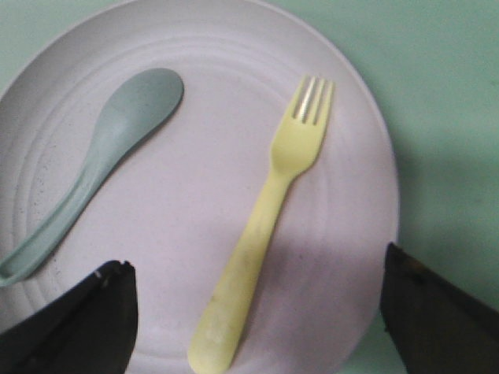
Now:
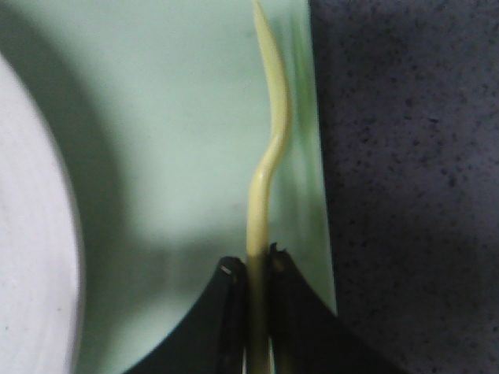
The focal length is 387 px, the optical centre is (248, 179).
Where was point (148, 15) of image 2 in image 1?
[421, 62]
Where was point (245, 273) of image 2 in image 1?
on the gripper
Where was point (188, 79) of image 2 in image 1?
[448, 106]
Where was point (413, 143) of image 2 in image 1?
out of view
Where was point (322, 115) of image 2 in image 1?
out of view
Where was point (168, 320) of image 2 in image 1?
hidden
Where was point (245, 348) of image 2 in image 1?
on the gripper
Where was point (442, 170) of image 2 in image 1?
out of view
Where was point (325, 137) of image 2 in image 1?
out of view
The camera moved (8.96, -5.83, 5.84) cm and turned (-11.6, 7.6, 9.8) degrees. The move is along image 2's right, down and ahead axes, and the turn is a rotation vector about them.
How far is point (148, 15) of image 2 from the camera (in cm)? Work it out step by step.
In image 1: (421, 62)
Lens distortion: small
With the camera's turn undone = (421, 62) rotated by (11.6, -7.6, -9.8) degrees = (346, -48)
Parallax in x = 346 - 148 = 198 px
Pixels from centre = 346 - 248 = 98 px
Depth = (focal length · move right - pixels from centre · move ahead) / parallax = (387 · 8.96 - 98 · 5.84) / 198 = (3467.52 - 572.32) / 198 = 2895.2 / 198 = 14.6 cm
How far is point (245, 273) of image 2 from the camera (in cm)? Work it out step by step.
In image 1: it moves with the camera, so can't triangulate
Depth by eye ≈ 10.1 cm
